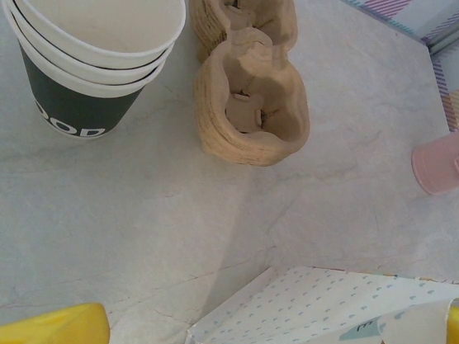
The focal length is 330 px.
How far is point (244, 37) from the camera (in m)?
0.300
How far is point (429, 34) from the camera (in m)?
0.740
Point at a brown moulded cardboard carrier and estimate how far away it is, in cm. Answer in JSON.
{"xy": [250, 94], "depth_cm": 33.9}
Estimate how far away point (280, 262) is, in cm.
35.7
